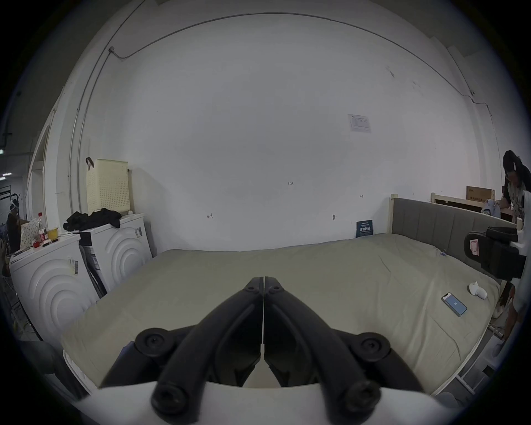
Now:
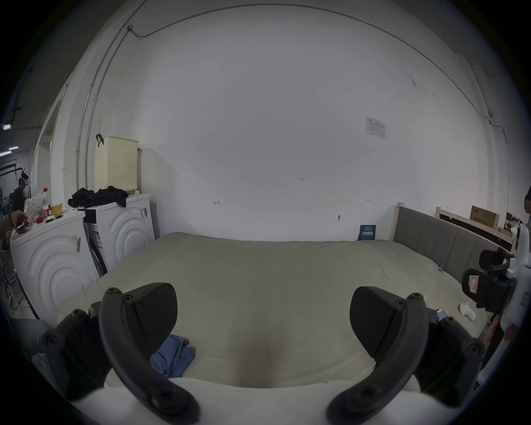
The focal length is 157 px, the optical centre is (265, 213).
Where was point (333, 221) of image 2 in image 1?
[327, 222]
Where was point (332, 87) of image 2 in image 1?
[311, 89]
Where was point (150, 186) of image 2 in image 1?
[143, 206]
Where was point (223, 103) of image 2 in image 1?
[206, 116]
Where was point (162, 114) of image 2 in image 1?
[149, 133]
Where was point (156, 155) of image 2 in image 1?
[146, 175]
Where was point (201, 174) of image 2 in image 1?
[191, 189]
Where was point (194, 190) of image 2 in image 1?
[186, 205]
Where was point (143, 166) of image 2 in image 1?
[134, 186]
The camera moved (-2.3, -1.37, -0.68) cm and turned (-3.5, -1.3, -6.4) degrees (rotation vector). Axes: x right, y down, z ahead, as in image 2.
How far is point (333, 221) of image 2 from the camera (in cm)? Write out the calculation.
Match in image 1: (327, 222)
Lens distortion: small
Corrected for the turn = (327, 222) rotated by (3.5, 1.3, 6.4) degrees = (330, 220)
Disparity in x = 330 - 333 = -3 px, too small to triangulate
Estimated depth ≈ 117.9 cm
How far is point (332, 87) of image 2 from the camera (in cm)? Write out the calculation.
Match in image 1: (311, 89)
Lens distortion: too large to triangulate
Estimated depth ≈ 93.1 cm
